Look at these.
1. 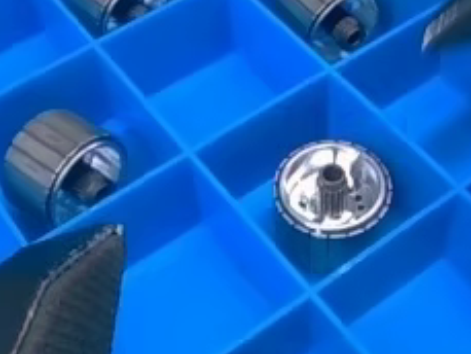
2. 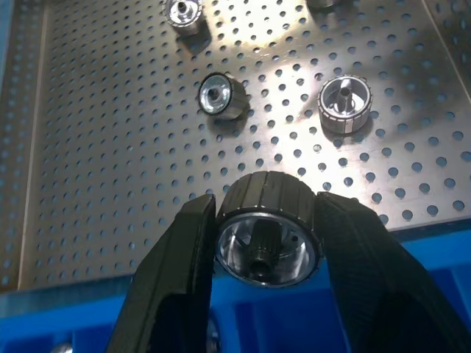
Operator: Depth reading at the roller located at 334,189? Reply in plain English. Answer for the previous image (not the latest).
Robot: The photo places the roller located at 334,189 at a depth of 0.227 m.
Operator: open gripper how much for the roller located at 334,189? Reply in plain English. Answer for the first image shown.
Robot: The roller located at 334,189 is roughly 0.035 m across.
